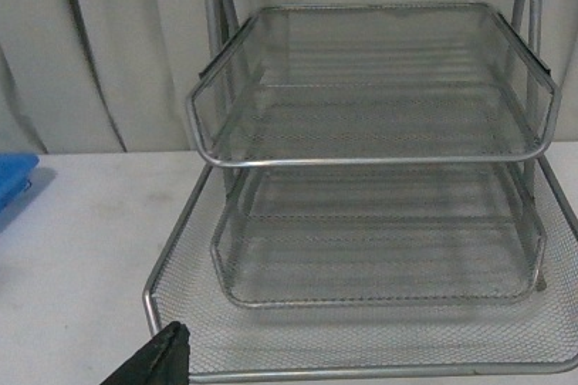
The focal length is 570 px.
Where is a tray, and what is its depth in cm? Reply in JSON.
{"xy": [405, 83], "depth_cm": 68.1}
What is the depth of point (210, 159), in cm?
36.4
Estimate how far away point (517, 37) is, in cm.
49.2
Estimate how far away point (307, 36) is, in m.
0.658
